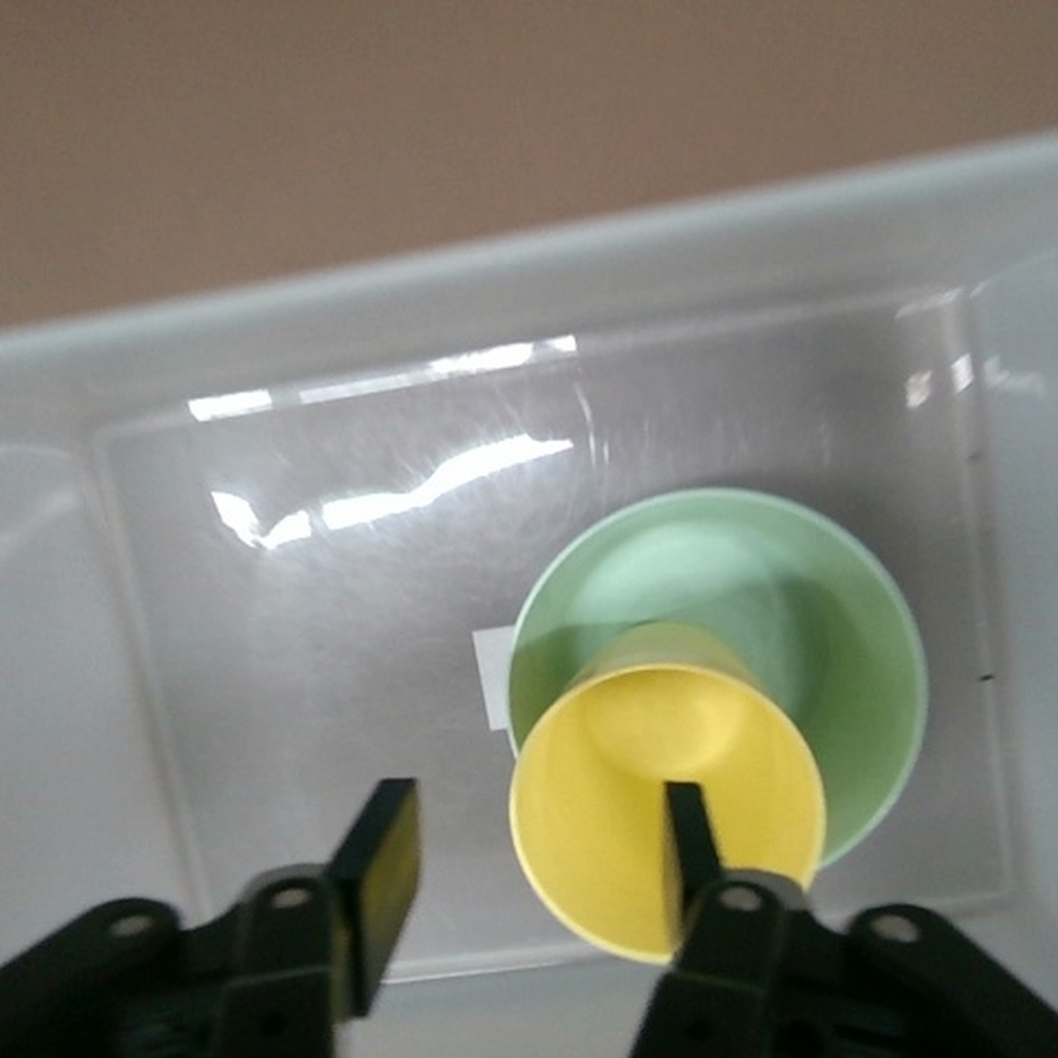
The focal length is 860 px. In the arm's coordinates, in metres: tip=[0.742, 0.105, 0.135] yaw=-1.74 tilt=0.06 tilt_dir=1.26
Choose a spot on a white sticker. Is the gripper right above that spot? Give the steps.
White sticker: at (492, 640)
Where the gripper would land: (579, 705)
Offset right in the picture ≈ -0.031 m
Offset up in the picture ≈ 0.018 m
Picture right, in the arm's axes = (cos(yaw), sin(yaw)) = (cos(-1.74), sin(-1.74)) = (-0.168, -0.986)
Picture up, in the arm's axes = (-sin(yaw), cos(yaw)) = (0.986, -0.168)
Move = offset right × picture right + offset up × picture up = -0.031 × (-0.168, -0.986) + 0.018 × (0.986, -0.168) = (0.023, 0.028) m
New position = tip + move = (0.742, 0.105) + (0.023, 0.028) = (0.765, 0.133) m
Distance to move = √(0.023² + 0.028²) = 0.036 m
Lined up (within 0.02 m)? 0.036 ≥ 0.02, so no
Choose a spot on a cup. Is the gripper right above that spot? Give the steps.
Cup: at (664, 706)
Where the gripper would land: (579, 705)
Offset right in the picture ≈ 0.027 m
Offset up in the picture ≈ -0.004 m
Picture right, in the arm's axes = (cos(yaw), sin(yaw)) = (cos(-1.74), sin(-1.74)) = (-0.168, -0.986)
Picture up, in the arm's axes = (-sin(yaw), cos(yaw)) = (0.986, -0.168)
Move = offset right × picture right + offset up × picture up = 0.027 × (-0.168, -0.986) + (-0.004) × (0.986, -0.168) = (-0.008, -0.026) m
New position = tip + move = (0.742, 0.105) + (-0.008, -0.026) = (0.734, 0.079) m
Distance to move = √((-0.008)² + (-0.026)²) = 0.027 m
Lined up (within 0.02 m)? 0.027 ≥ 0.02, so no
